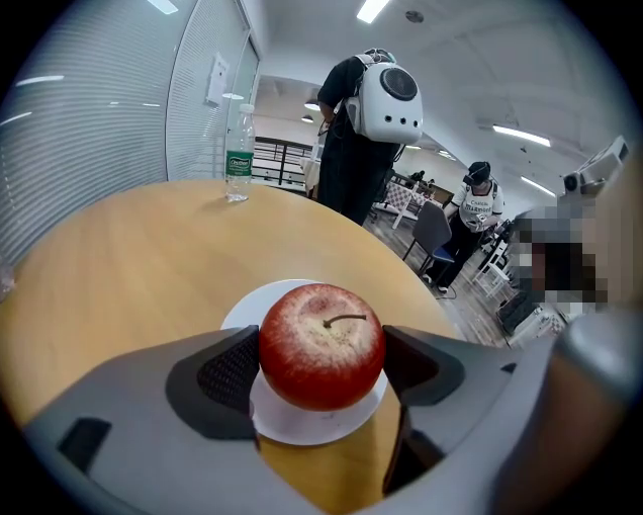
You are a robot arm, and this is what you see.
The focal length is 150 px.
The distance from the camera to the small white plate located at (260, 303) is 150 millimeters.
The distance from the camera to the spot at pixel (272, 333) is 84 millimeters.
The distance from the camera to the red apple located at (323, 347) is 76 millimeters.
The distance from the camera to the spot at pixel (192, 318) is 121 millimeters.
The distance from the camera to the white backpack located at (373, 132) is 536 millimeters.
